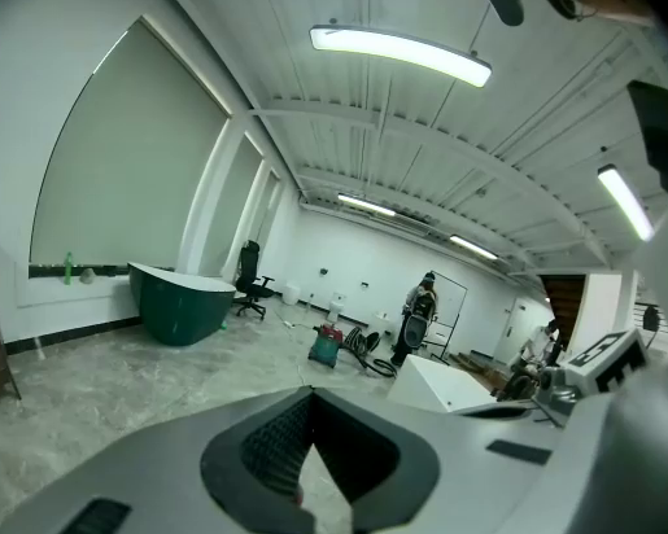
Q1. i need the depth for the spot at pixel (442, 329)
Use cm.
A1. around 468.1 cm

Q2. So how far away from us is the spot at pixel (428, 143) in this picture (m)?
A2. around 1.862 m

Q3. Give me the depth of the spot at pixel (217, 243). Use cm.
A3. around 256.5 cm

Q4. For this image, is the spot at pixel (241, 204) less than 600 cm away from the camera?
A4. yes

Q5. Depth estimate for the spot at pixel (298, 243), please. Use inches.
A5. around 202.4 in

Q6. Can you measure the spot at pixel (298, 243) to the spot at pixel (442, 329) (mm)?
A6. around 4403 mm

